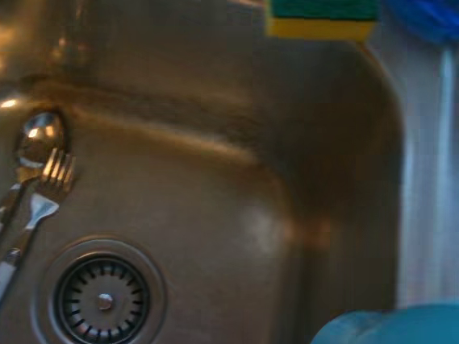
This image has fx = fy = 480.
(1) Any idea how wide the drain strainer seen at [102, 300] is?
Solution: Side to side, the width of the drain strainer seen at [102, 300] is about 0.081 m.
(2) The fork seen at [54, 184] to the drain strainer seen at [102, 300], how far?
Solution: The fork seen at [54, 184] and the drain strainer seen at [102, 300] sit about 0.117 m from each other.
